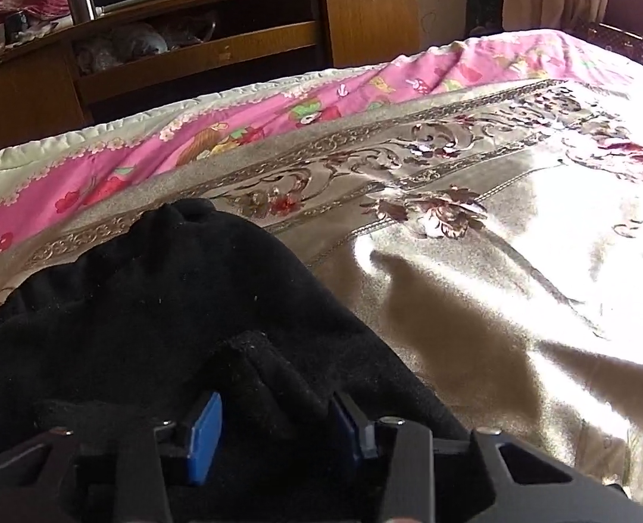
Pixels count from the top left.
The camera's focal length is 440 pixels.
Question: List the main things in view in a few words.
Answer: Black fabric, shiny gold floral cover, pink patterned cloth, wooden furniture, gripper jaws

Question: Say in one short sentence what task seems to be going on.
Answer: The gripper seems to be handling a black piece of fabric on a bed, perhaps to fold or move it.

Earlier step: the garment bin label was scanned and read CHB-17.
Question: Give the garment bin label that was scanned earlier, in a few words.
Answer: Bin label CHB-17

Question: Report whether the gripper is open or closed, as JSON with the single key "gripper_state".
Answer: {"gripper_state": "open"}

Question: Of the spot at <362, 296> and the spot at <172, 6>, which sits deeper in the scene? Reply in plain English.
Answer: It would be the spot at <172, 6>.

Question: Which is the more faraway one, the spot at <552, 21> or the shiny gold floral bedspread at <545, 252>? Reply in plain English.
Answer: the spot at <552, 21>

